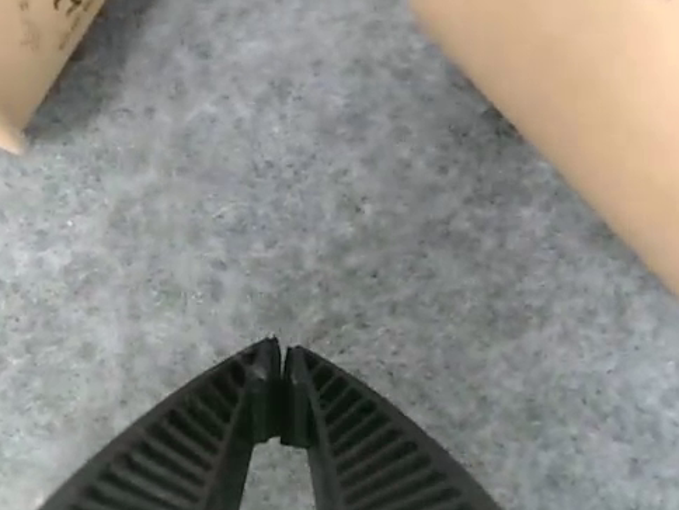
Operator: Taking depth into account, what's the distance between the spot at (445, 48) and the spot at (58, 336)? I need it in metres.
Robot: about 0.107 metres
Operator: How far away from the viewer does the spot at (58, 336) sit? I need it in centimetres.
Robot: about 14.5 centimetres
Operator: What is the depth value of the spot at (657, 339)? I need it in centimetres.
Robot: about 13.9 centimetres
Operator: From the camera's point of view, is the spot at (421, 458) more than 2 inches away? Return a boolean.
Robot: true
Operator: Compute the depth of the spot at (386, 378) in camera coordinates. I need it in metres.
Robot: about 0.140 metres
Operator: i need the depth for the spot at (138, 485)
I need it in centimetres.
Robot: about 8.7 centimetres
